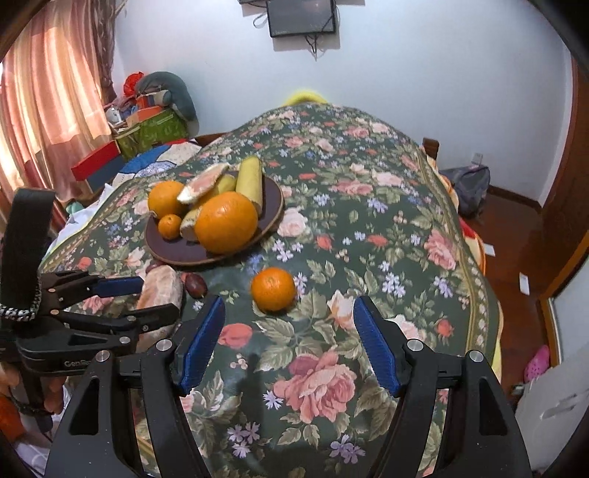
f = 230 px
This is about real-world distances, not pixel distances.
distance from the spot at pixel 215,146 to the spot at pixel 471,204	1.329 metres
the spot at pixel 321,292 / the spot at pixel 274,281 distance	0.048 metres
the spot at pixel 215,146 z distance from camera	0.619 metres
the spot at pixel 261,425 z distance from camera	0.120 metres
farther of the spot at pixel 433,157 and the spot at pixel 274,281	the spot at pixel 433,157
lens-to-spot at pixel 471,204 distance	0.984 metres
the spot at pixel 266,185 depth	0.315 metres
